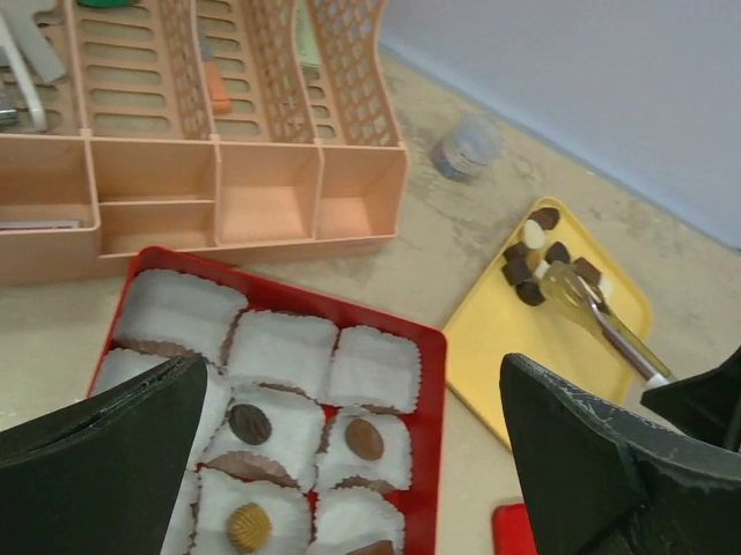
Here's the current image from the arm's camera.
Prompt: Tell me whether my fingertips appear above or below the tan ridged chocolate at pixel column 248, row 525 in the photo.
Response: Above.

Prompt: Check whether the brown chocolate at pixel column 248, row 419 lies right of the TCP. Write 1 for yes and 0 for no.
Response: 0

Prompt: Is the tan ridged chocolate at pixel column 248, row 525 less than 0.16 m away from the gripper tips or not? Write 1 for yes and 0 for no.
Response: 0

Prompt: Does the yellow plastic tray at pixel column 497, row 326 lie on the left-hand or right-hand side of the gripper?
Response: Right.

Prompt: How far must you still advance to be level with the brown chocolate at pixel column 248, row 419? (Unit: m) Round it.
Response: 0.09 m.

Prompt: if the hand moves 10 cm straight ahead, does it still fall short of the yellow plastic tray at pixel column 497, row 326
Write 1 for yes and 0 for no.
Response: 1

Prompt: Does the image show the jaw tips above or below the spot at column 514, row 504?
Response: Above.

